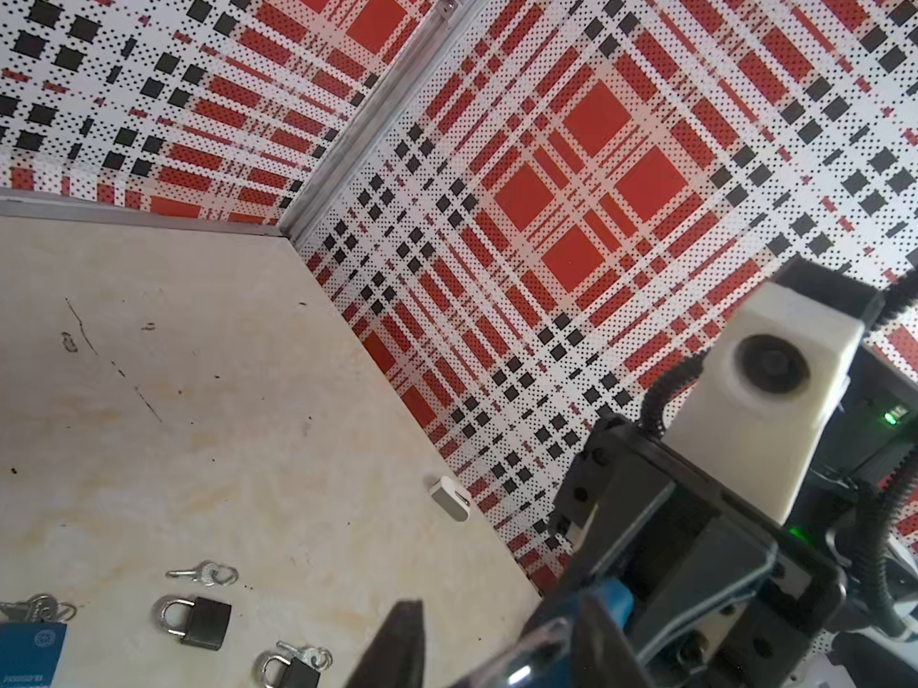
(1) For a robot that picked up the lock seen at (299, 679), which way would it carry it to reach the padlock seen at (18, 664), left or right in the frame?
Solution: Left
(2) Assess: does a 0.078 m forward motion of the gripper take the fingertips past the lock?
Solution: Nope
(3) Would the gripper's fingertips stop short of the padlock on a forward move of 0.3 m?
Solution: Nope
